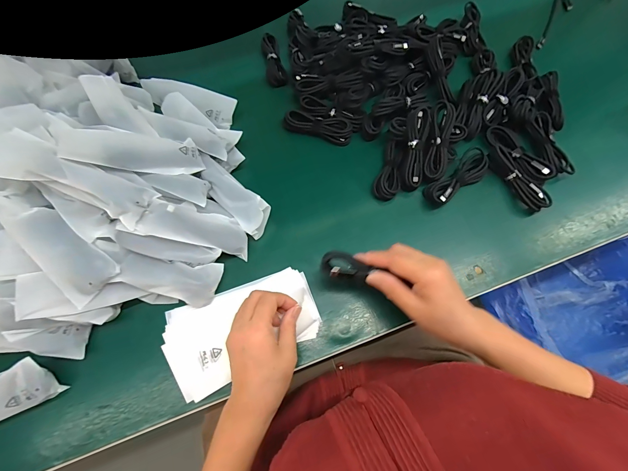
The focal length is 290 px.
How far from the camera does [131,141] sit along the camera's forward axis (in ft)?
1.116

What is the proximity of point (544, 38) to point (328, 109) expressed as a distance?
1.502ft

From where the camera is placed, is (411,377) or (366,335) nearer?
(411,377)

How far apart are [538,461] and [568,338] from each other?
4.081ft

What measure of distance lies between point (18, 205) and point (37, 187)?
2.8 cm

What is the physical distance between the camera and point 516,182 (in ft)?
1.390

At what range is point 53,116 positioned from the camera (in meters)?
0.354

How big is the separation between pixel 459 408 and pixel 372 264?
0.498ft

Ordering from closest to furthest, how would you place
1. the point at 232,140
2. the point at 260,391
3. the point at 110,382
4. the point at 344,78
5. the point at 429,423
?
the point at 429,423, the point at 260,391, the point at 110,382, the point at 232,140, the point at 344,78

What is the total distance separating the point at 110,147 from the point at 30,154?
0.072 metres

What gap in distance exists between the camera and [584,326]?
1.124 metres

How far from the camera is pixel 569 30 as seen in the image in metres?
0.563

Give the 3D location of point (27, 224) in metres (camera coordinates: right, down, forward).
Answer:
(-0.306, -0.012, 0.309)

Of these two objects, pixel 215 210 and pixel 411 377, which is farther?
pixel 215 210

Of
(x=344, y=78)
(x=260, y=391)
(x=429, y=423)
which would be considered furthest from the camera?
(x=344, y=78)

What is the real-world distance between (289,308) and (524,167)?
401 mm

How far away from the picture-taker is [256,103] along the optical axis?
509 mm

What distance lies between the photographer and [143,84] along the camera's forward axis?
0.460 metres

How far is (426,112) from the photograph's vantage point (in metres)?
0.412

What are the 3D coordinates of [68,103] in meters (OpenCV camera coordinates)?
(-0.348, -0.188, 0.411)

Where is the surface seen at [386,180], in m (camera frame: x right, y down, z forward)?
(0.108, -0.082, 0.434)

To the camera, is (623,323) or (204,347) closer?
(204,347)

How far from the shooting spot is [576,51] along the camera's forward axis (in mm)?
559
